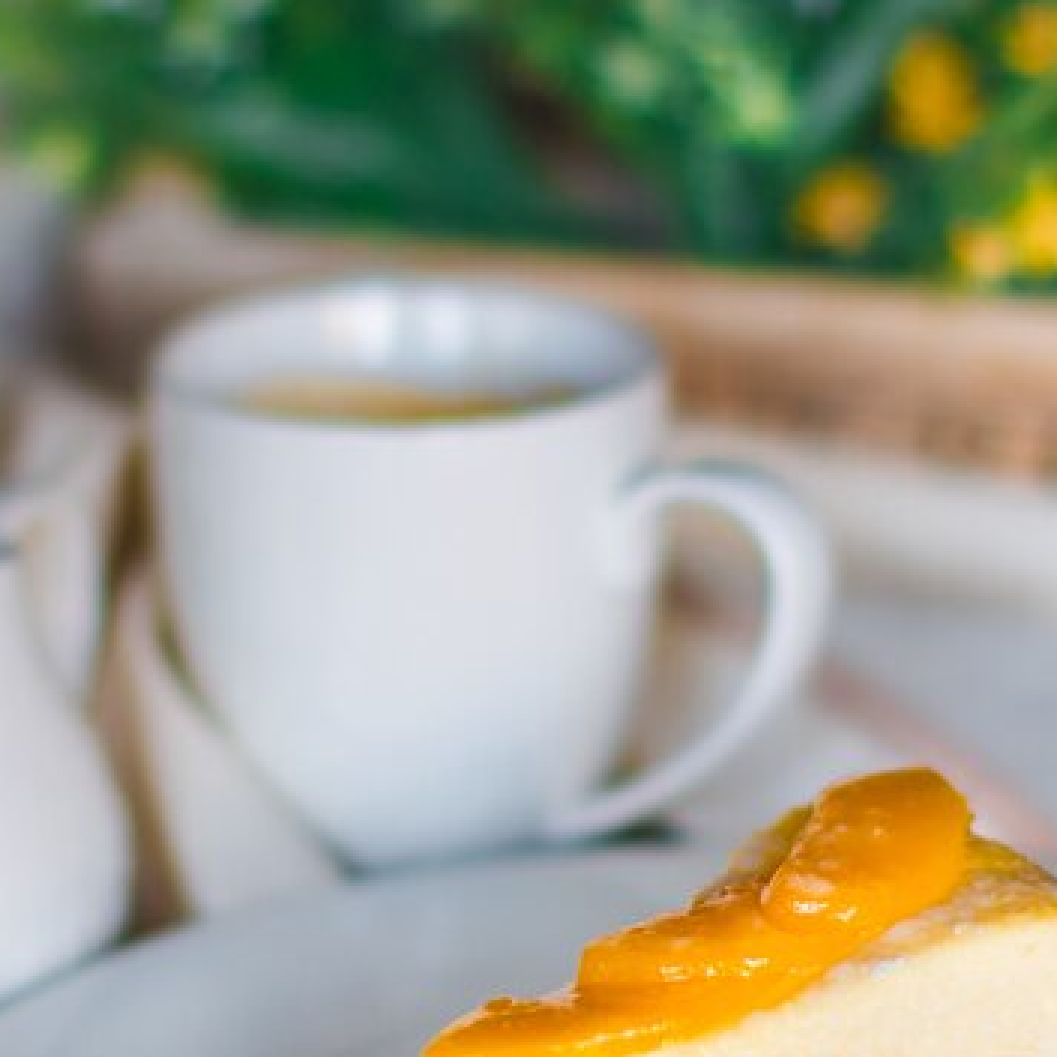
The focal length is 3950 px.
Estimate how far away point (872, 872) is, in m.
0.528
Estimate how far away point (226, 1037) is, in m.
0.581
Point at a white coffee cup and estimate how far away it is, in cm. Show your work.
Location: (444, 558)
Edges: (157, 378), (738, 744)
Apparent size = √((738 - 157)² + (744 - 378)²) = 687 px
Real size ≈ 11.0 cm
Depth = focal length × real size / apparent size = 3950 × 11.0 / 687 = 63.2 cm
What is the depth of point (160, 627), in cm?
67.6
